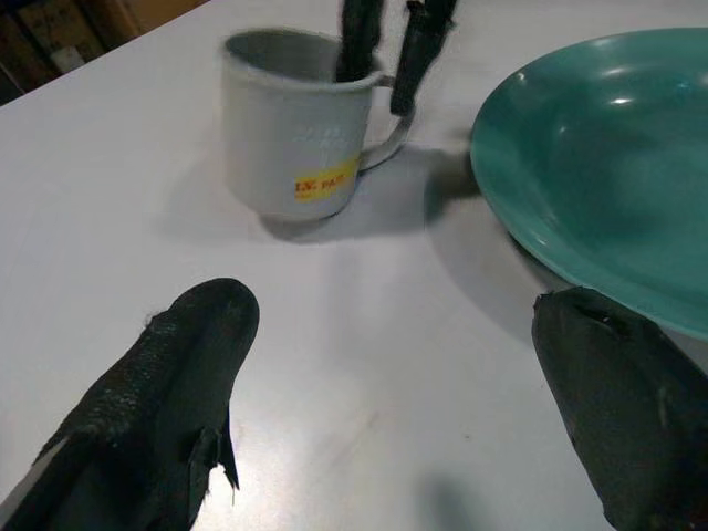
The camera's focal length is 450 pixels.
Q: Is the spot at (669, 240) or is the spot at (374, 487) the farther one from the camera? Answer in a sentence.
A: The spot at (669, 240) is the more distant one.
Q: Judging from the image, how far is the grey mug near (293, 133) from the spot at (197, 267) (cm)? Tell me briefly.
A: Close to 10.0 centimetres.
